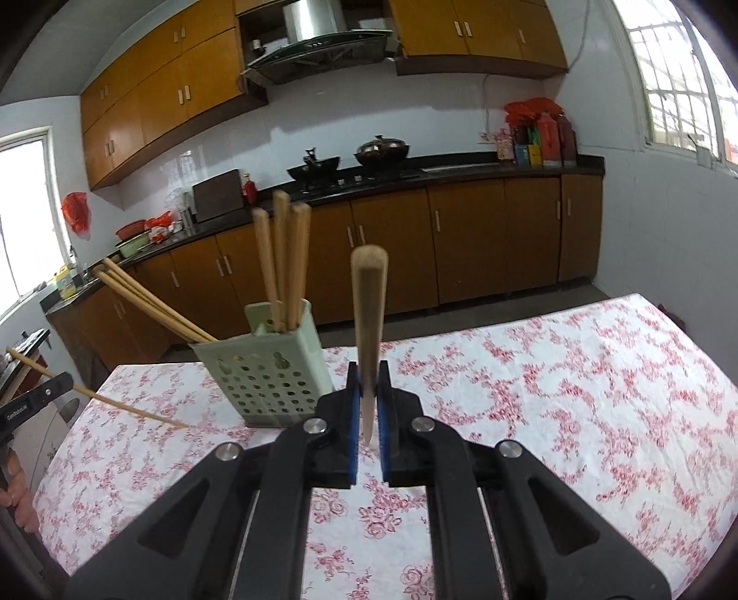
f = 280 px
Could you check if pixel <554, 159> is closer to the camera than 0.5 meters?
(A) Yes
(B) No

B

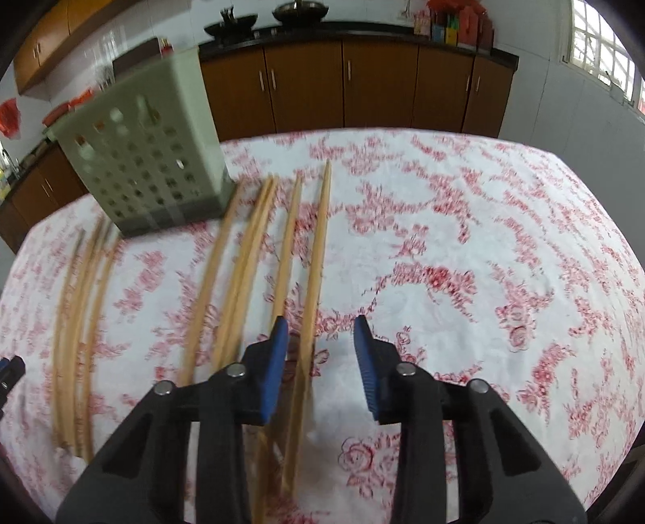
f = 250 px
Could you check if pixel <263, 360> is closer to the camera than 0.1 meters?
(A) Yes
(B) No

A

